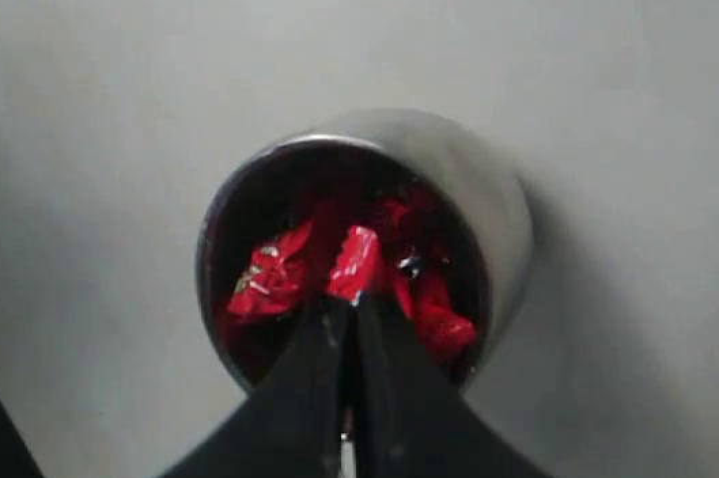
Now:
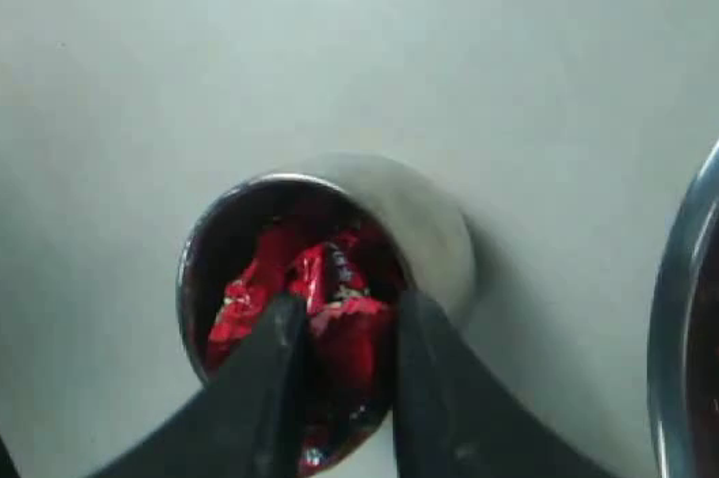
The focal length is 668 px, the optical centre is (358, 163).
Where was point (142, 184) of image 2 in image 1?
[146, 140]
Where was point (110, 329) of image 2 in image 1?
[119, 299]
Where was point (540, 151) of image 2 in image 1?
[606, 95]
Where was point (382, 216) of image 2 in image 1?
[445, 181]
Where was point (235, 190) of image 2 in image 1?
[263, 154]
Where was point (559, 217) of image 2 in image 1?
[627, 172]
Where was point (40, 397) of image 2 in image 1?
[47, 371]
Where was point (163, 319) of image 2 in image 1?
[177, 288]
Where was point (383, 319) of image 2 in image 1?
on the gripper
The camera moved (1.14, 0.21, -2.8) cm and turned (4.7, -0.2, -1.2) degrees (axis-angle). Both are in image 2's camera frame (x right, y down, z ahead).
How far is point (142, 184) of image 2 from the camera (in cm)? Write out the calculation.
Same point in image 1: (146, 140)
Lens distortion: small
Without the rotation = (146, 140) rotated by (-4.7, 0.2, 1.2) degrees = (148, 190)
Parallax in x = 148 − 142 = 6 px, too small to triangulate
Depth ≈ 27.5 cm
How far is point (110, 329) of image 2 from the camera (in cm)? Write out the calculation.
Same point in image 1: (119, 299)
Lens distortion: small
Without the rotation = (119, 299) rotated by (-4.7, 0.2, 1.2) degrees = (113, 352)
Parallax in y = 352 − 329 = 23 px
Pixels from centre = 352 − 163 = 189 px
Depth = (focal length × move down − pixels from centre × move ahead) / parallax = (668 × 0.21 − 189 × (-2.8)) / 23 = (140.28 − (-529.2)) / 23 = 669.48 / 23 = 29.1 cm
